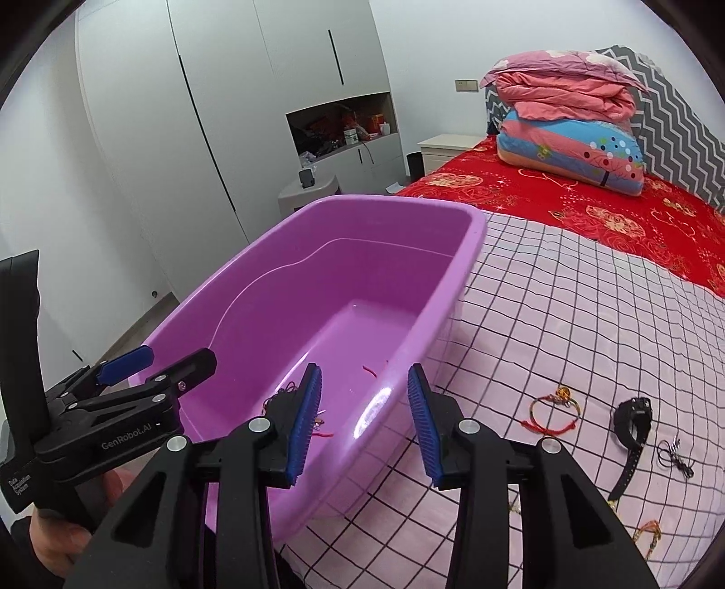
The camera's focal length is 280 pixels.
(1) What's the extra depth of pixel (x=567, y=349) beyond pixel (x=284, y=404) (cm)?
Solution: 22.4 centimeters
(2) Tell me if pixel (x=429, y=134) is farther away than the checked bedspread at (x=567, y=326).
Solution: yes
(3) Please identify which of pixel (x=477, y=220) and pixel (x=521, y=194) is nearest the camera.
Solution: pixel (x=477, y=220)
(4) Of pixel (x=542, y=134) and pixel (x=384, y=111), which one is farther from the camera?
Solution: pixel (x=384, y=111)
(5) need distance the checked bedspread at (x=567, y=326) to pixel (x=284, y=404)
[cm]
Solution: 42.3 centimeters
(6) How distant is pixel (x=477, y=220) from pixel (x=521, y=194) (cm)?
Solution: 64.9 centimeters
